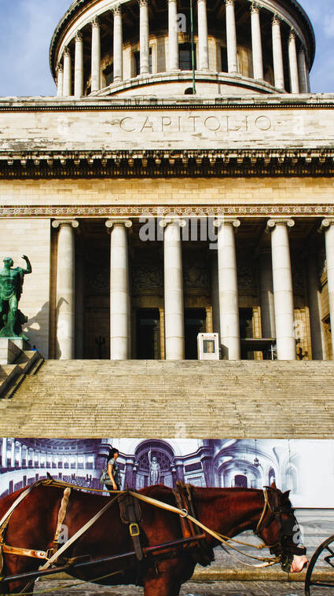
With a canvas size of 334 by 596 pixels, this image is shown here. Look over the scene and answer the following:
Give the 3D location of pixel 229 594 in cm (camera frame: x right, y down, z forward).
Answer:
(93, 436, 1047)

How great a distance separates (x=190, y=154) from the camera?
32324mm

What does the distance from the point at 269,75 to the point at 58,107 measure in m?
23.3

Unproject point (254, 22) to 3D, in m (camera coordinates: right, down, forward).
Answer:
(6.36, -20.11, 49.82)

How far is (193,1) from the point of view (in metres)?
50.0

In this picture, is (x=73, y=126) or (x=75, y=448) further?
(x=73, y=126)

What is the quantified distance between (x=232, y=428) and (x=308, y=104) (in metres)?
21.3

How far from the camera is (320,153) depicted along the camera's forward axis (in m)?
32.3

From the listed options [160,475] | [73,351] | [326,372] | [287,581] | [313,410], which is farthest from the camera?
[73,351]

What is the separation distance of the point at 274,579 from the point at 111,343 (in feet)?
72.1

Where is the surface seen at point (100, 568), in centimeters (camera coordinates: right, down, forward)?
(-57, 230, 607)

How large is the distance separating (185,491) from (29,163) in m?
28.4

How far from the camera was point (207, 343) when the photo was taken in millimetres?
30664

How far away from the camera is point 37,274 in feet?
107

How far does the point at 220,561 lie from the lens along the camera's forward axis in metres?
12.0

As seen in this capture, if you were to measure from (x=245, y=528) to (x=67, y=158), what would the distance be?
1105 inches

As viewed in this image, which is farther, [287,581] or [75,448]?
[75,448]

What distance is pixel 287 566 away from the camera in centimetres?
628

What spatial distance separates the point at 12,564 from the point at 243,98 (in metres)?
32.1

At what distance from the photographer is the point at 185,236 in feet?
113

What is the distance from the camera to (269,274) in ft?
119

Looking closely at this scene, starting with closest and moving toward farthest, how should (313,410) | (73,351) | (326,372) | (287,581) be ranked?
1. (287,581)
2. (313,410)
3. (326,372)
4. (73,351)

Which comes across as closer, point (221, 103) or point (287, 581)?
point (287, 581)
